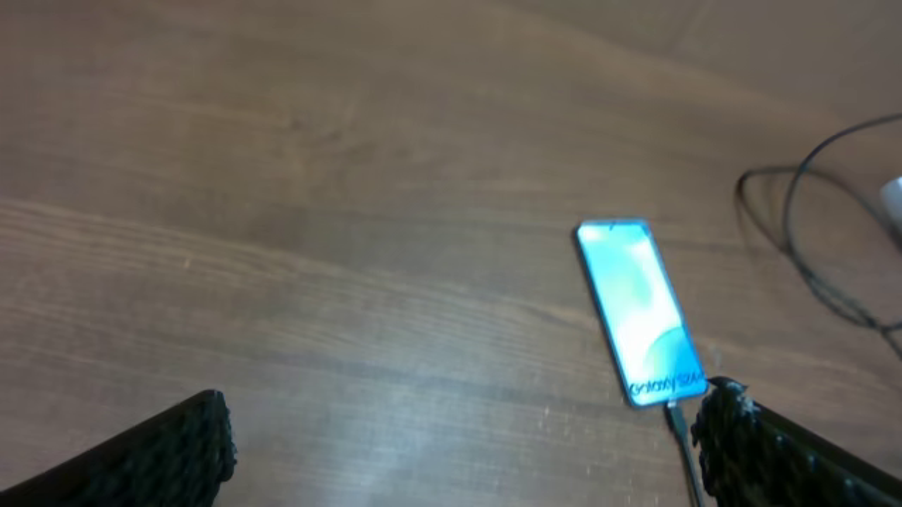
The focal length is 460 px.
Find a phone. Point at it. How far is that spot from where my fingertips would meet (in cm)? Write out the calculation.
Where the fingertips would meet: pixel (447, 416), depth ≈ 9.5 cm
Phone: pixel (637, 310), depth ≈ 38.1 cm
Forward = object depth - fingertip depth = 38.1 - 9.5 = 28.6 cm
Right of the fingertips ≈ 15.6 cm
Down from the fingertips ≈ 1.3 cm
Total distance = √(forward² + right² + down²) = √(28.6² + 15.6² + 1.3²) = 32.6 cm
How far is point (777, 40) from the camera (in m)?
0.550
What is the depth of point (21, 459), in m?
0.245
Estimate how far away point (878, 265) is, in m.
0.501
